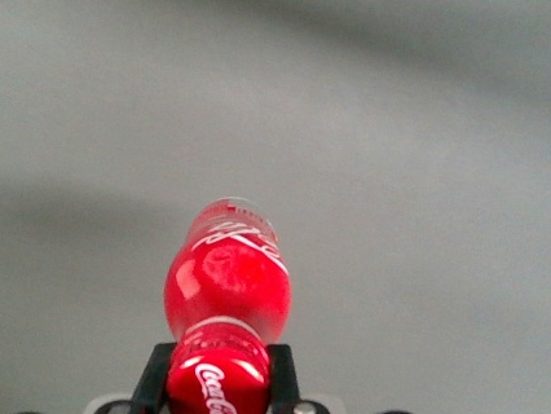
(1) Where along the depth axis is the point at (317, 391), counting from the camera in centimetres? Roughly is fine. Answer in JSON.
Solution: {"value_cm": 71}
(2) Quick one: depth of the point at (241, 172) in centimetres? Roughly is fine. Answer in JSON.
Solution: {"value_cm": 63}
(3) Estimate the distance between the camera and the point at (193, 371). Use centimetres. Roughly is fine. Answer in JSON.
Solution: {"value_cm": 12}
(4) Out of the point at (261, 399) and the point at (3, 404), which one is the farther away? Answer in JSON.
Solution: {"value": "point at (3, 404)"}
